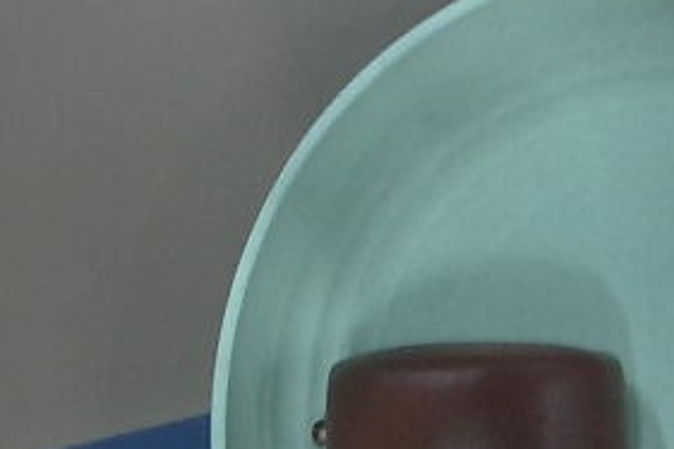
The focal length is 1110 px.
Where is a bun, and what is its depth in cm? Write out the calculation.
Position in the image: (480, 442)
Opposite edges: (317, 442), (629, 442)
Apparent span = 629 - 317 = 312 px
Actual span: about 6.3 cm
Depth = focal length * actual span / apparent span = 1110 * 6.3 / 312 = 22.4 cm
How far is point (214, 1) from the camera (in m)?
0.283
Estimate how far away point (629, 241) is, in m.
0.248
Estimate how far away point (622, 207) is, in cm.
24.9
